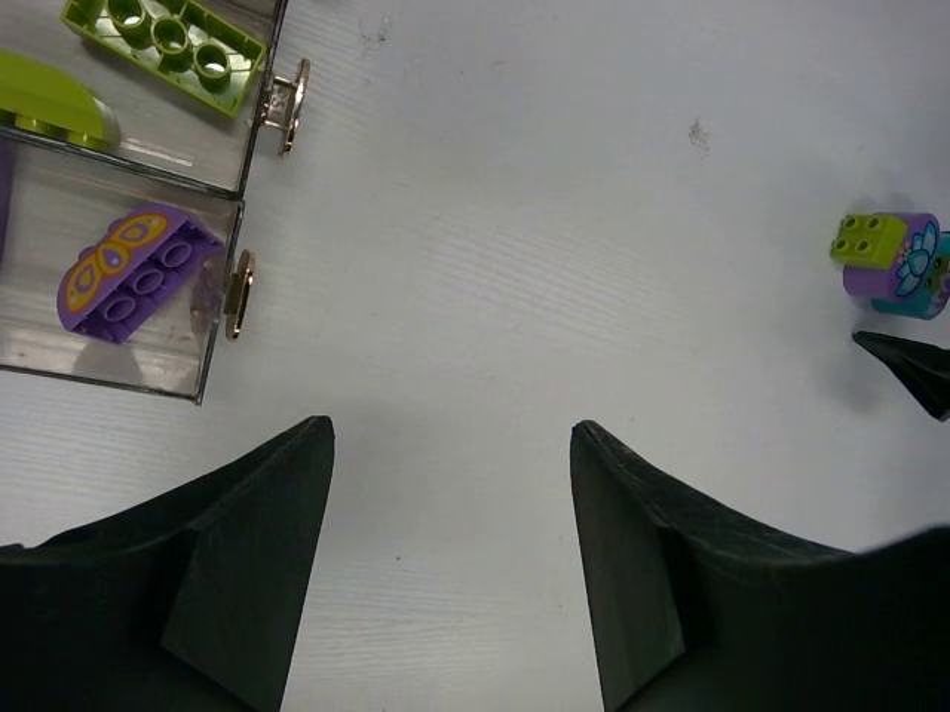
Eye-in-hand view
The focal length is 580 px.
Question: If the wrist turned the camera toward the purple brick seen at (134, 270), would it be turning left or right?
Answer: Left.

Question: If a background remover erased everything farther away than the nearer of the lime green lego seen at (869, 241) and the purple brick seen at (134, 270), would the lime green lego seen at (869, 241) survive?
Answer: No.

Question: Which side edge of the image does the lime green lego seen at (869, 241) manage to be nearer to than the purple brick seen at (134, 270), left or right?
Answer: Right.

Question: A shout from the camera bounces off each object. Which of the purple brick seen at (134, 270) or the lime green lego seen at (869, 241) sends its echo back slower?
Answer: The lime green lego.

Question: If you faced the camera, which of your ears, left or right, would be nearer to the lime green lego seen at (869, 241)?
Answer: Left.

